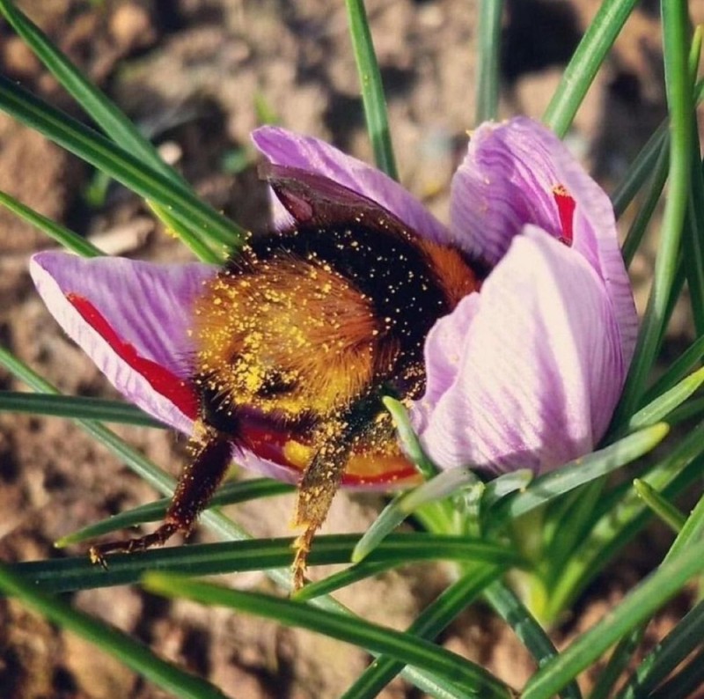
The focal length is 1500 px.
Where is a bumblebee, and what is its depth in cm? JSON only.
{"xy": [312, 351], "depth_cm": 9.2}
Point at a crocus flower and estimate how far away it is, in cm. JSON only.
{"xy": [475, 356], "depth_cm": 9.0}
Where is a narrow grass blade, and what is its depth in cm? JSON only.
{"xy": [257, 557], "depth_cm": 9.4}
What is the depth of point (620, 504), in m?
0.114
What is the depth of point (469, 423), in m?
0.096
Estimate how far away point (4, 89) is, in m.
0.095
